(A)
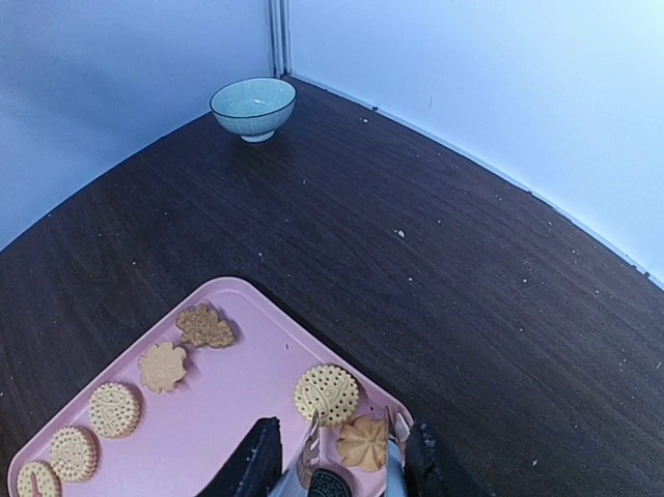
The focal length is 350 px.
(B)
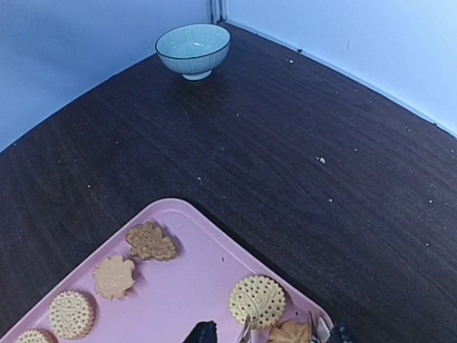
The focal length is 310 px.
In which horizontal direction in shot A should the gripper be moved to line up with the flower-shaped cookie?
left
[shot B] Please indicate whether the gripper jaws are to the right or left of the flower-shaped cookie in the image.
right
